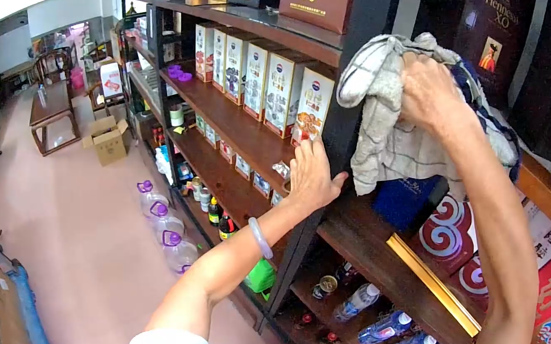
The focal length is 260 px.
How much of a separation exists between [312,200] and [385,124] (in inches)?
6.78

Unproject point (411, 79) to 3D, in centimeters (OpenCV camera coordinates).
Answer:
(14.7, -9.5, 23.3)

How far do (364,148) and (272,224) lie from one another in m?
0.166

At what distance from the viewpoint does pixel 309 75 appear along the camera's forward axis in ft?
1.891

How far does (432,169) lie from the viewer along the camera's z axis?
0.291 meters

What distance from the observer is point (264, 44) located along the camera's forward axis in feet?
2.067

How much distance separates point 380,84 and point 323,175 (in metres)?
0.187

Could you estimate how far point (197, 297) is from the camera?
28.5 cm

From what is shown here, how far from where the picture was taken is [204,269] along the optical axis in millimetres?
315

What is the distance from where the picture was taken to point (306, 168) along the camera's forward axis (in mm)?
417

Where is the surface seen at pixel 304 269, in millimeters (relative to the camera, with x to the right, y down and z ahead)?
(89, 297, 736)

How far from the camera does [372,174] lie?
343mm

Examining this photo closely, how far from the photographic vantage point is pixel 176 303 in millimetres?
257

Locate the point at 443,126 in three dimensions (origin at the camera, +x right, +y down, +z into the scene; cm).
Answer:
(16.4, -4.1, 20.8)

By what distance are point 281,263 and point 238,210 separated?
0.935 ft

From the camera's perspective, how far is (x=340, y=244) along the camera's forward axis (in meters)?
0.513
